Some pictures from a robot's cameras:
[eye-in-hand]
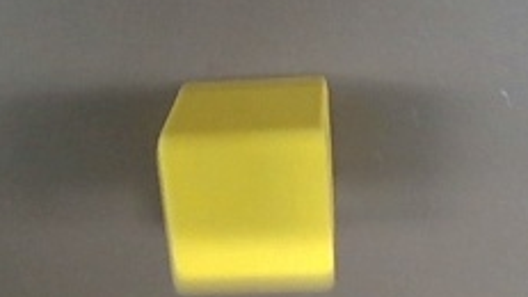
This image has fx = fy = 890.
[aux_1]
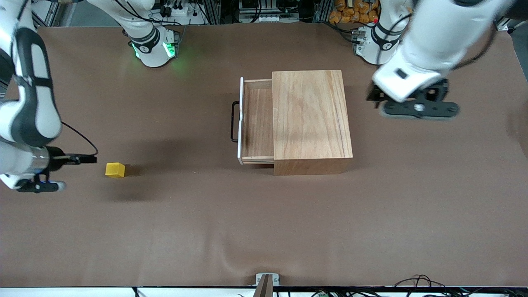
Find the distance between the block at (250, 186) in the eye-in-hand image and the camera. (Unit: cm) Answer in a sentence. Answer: The block at (250, 186) in the eye-in-hand image sits about 26.7 cm away.
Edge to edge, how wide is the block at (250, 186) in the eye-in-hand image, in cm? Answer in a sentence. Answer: I'd put it at 5.2 cm.
